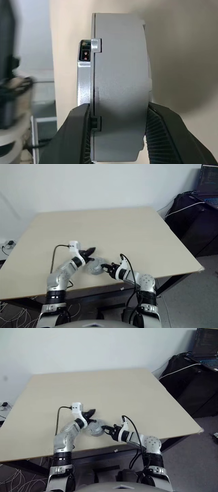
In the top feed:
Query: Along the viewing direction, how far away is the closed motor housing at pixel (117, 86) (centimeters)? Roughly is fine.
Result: The depth is 9 centimeters.
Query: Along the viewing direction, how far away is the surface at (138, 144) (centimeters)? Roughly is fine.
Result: The depth is 10 centimeters.
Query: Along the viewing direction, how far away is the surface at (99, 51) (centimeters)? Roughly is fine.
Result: The depth is 9 centimeters.
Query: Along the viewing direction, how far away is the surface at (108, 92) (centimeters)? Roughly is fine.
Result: The depth is 9 centimeters.
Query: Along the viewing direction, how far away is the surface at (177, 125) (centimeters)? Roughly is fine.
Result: The depth is 7 centimeters.
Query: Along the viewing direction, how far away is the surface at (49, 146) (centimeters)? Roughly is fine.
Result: The depth is 6 centimeters.
